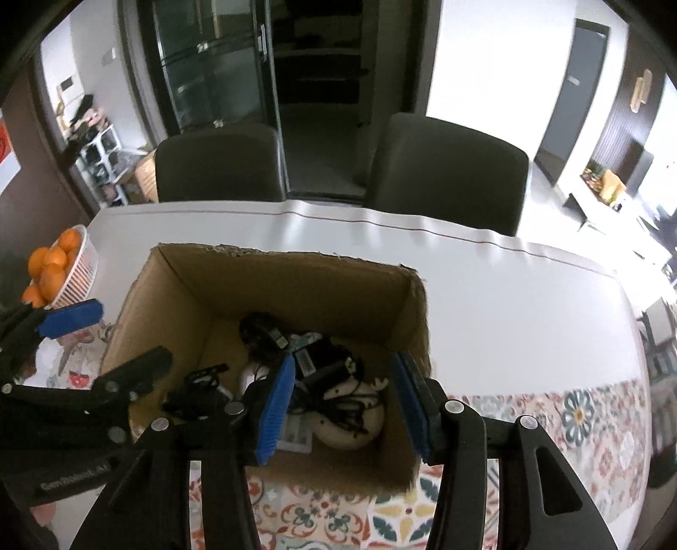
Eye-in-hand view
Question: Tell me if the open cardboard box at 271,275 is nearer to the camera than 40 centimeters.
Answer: Yes.

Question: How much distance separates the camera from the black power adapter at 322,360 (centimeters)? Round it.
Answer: 24 centimeters.

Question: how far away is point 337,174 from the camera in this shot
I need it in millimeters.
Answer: 1669 millimeters.

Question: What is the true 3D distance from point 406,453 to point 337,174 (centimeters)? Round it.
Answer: 178 centimeters.

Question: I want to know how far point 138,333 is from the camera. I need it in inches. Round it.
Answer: 7 inches.

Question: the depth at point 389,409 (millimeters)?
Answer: 215 millimeters.

